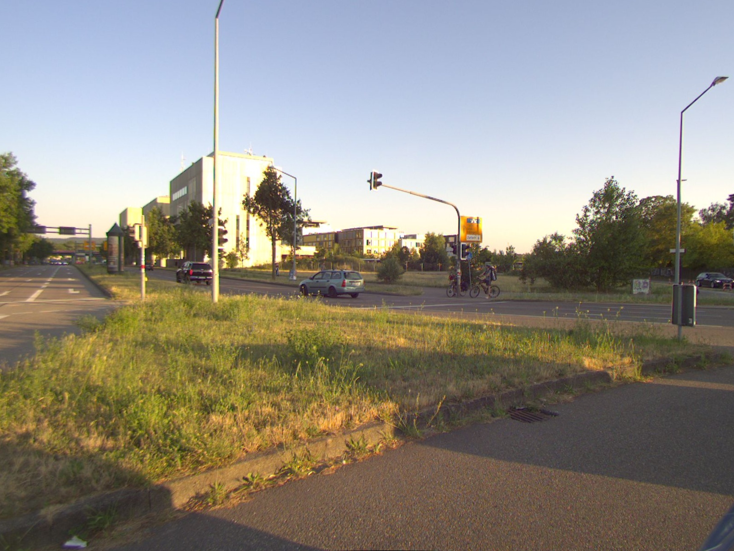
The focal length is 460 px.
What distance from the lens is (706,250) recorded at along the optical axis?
65.5 m

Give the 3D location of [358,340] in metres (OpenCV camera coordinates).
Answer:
(-0.13, 1.12, 8.13)

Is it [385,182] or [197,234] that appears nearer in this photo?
[385,182]

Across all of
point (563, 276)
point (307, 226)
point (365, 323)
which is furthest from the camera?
point (307, 226)

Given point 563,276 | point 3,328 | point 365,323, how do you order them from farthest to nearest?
point 563,276
point 3,328
point 365,323

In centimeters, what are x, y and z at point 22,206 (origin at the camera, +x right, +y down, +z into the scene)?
(-3637, -701, 4987)

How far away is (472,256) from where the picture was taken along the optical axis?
32215 mm

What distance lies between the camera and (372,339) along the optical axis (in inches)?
321

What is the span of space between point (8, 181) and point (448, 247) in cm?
4699

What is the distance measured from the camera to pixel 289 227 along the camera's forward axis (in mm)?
45760

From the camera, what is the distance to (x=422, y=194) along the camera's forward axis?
24.7 metres

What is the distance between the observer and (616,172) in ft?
100.0

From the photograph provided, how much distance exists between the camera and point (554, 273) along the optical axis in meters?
30.7

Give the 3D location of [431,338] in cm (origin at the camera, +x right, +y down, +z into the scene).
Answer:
(115, 107, 804)

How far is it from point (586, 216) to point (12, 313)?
3179 cm

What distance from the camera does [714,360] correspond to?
7308 mm

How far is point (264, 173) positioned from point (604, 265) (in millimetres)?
31218

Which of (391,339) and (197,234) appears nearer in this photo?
(391,339)

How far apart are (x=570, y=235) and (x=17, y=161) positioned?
5641 cm

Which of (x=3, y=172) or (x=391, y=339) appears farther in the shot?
(x=3, y=172)

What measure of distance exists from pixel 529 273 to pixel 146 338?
96.4ft

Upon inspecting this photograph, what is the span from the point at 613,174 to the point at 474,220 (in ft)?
37.8

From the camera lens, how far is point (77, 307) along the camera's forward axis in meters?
17.1
